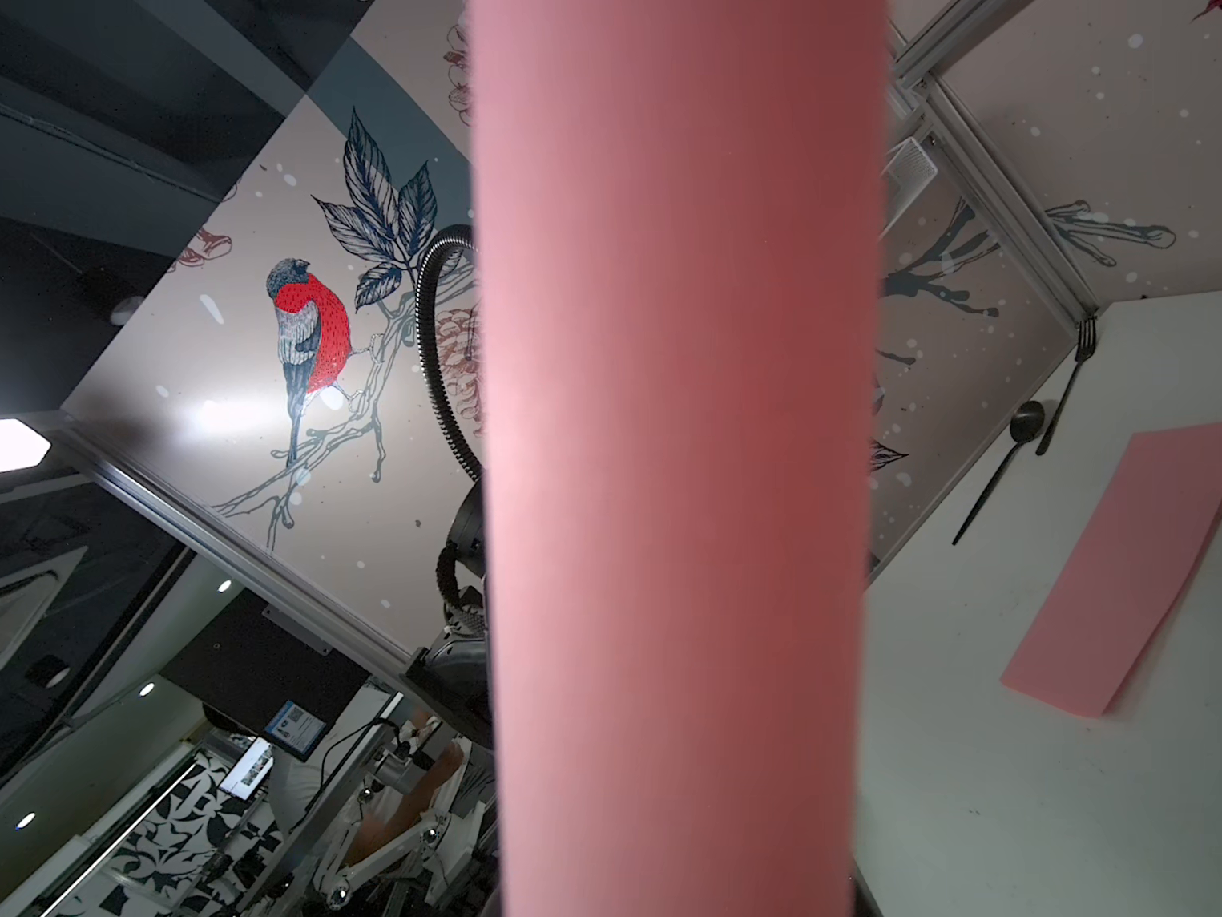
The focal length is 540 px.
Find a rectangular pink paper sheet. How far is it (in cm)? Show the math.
Location: (1143, 539)
Edge pixels: (1052, 705), (1205, 424)
Span in the image = sqrt((1205 - 1052)^2 + (705 - 424)^2) = 320 px
Actual span: about 30.1 cm
Depth = focal length * actual span / span in the image = 540 * 30.1 / 320 = 50.8 cm
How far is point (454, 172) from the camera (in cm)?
68.1
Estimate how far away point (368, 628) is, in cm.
75.9
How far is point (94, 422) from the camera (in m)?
0.663
